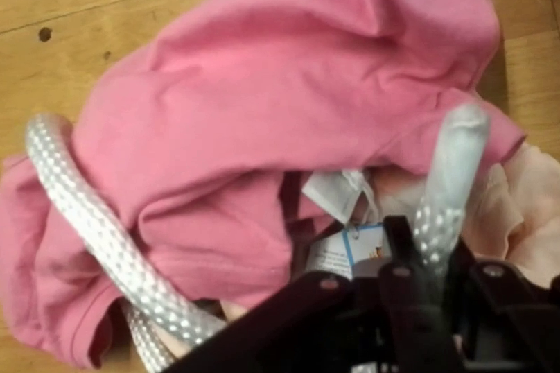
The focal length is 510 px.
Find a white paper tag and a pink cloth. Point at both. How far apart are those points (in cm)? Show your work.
White paper tag: at (328, 188), depth ≈ 16.1 cm
Pink cloth: at (304, 77), depth ≈ 16.7 cm
Difference across the image ≈ 3.7 cm
Depth difference = 16.7 - 16.1 = 0.6 cm
Straight-line distance = √(difference across the image² + depth difference²) = √(3.7² + 0.6²) = 3.7 cm
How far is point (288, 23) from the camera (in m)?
0.170
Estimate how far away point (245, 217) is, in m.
0.169
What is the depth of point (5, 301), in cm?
27.9
